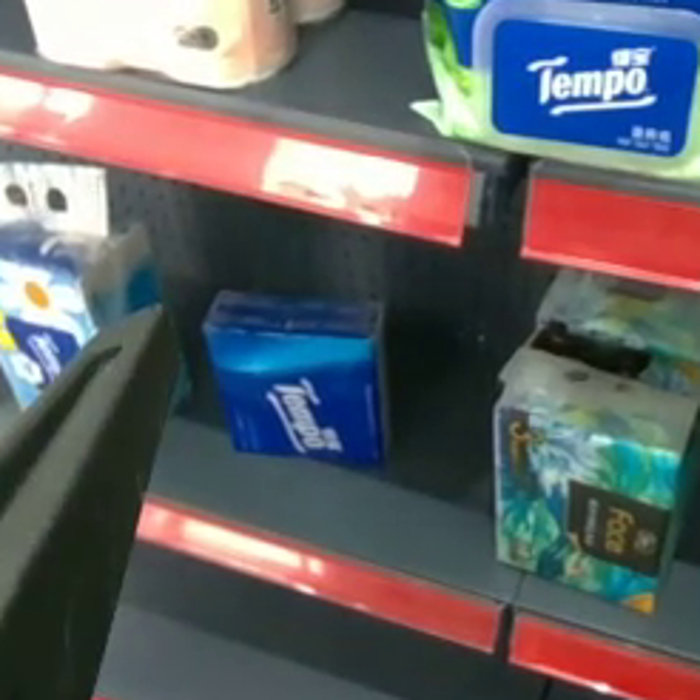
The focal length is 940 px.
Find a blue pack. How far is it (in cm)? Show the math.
Location: (294, 348)
Endpoints: (218, 371), (383, 386)
Apparent span = sqrt((383 - 218)^2 + (386 - 371)^2) = 166 px
Real span: about 14.3 cm
Depth = focal length * real span / apparent span = 940 * 14.3 / 166 = 81.0 cm
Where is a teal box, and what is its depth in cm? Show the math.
Location: (593, 431)
Endpoints: (496, 453), (679, 505)
Apparent span = sqrt((679 - 496)^2 + (505 - 453)^2) = 190 px
Real span: about 13.3 cm
Depth = focal length * real span / apparent span = 940 * 13.3 / 190 = 65.8 cm
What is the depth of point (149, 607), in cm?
122.4
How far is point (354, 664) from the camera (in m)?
1.141
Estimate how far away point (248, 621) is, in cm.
119.8
